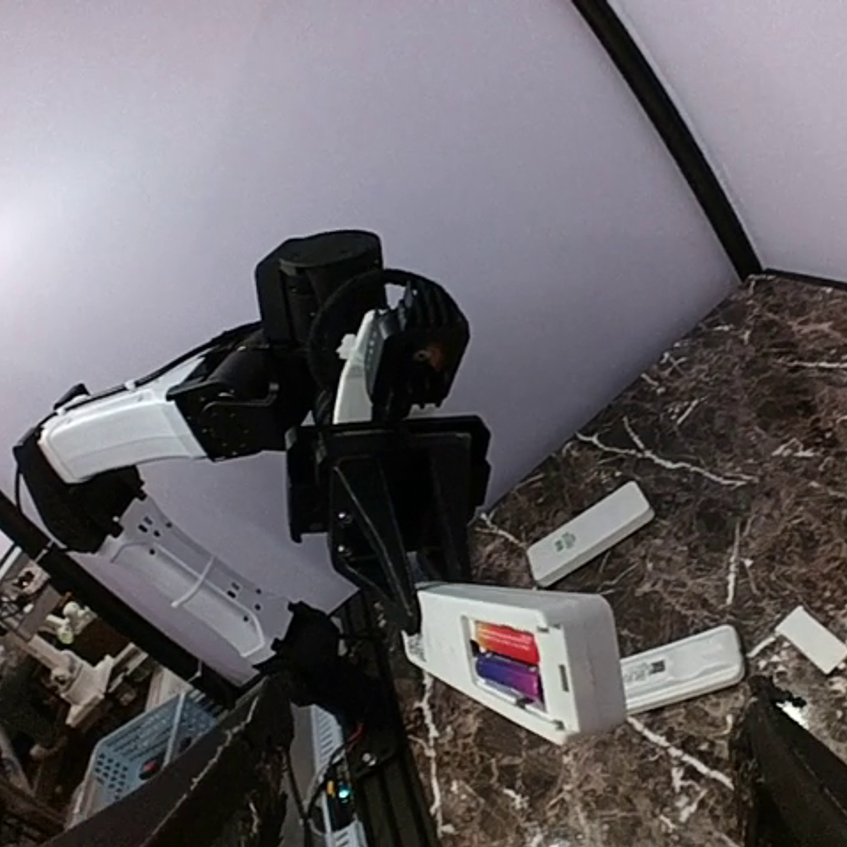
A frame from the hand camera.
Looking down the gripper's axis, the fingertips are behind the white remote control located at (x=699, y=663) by 23.5 centimeters.
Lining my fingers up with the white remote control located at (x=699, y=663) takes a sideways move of 14.1 centimeters to the right.
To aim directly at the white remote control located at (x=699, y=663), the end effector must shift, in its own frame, down.
